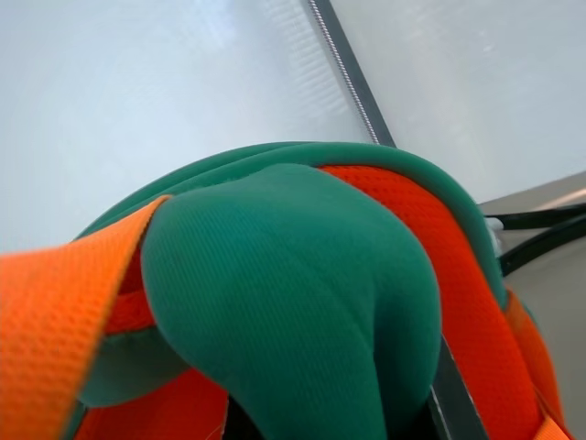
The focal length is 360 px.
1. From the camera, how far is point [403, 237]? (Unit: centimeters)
Point [403, 237] lies at roughly 6.4 cm from the camera.
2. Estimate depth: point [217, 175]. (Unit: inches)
Point [217, 175] sits 3.7 in from the camera.
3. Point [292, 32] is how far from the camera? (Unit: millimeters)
The estimated depth of point [292, 32] from the camera is 810 mm.
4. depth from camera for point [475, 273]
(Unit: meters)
Point [475, 273] has a depth from the camera of 0.096 m.
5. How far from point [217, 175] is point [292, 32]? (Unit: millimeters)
The Euclidean distance from point [292, 32] to point [217, 175] measures 827 mm.
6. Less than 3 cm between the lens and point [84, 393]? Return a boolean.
False
